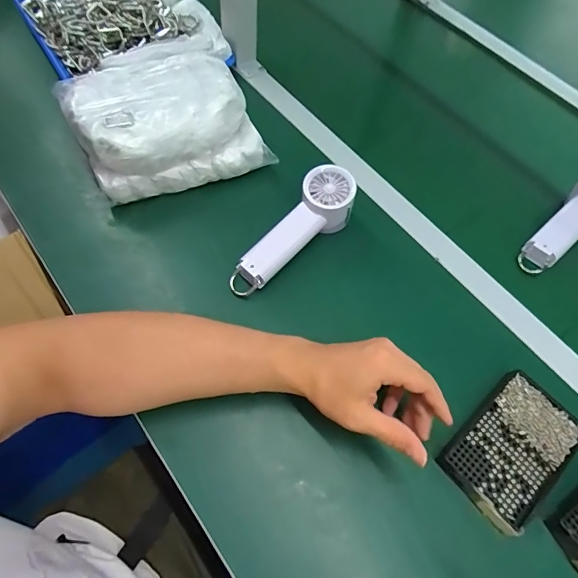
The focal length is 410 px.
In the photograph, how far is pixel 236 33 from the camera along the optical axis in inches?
24.84

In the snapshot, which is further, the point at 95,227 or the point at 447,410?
the point at 95,227

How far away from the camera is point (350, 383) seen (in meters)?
0.352

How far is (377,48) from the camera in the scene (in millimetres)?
1186

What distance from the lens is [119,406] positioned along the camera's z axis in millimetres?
385

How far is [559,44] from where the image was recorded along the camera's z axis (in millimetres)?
1017

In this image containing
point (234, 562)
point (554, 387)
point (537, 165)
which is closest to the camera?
point (234, 562)

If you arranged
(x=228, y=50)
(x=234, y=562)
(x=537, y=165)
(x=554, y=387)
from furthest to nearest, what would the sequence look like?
(x=537, y=165) > (x=228, y=50) > (x=554, y=387) > (x=234, y=562)

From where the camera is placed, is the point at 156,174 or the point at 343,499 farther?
the point at 156,174

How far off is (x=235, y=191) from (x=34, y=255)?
269 millimetres

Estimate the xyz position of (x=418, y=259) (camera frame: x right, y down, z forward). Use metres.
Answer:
(0.169, -0.039, 0.541)

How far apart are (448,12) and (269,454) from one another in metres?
0.939

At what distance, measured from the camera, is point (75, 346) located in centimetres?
35.5

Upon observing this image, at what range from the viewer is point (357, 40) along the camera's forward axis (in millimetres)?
1227

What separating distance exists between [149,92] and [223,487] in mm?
466

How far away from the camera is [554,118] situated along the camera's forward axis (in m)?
1.007

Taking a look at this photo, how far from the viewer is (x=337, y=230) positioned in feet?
1.778

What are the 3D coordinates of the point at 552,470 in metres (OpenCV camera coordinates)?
(0.260, 0.179, 0.406)

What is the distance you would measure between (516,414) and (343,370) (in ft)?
0.691

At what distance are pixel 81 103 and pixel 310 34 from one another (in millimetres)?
959

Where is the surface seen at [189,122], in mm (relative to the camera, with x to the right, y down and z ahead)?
(-117, -195, 484)

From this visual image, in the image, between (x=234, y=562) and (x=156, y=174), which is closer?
(x=234, y=562)

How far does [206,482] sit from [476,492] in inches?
10.16
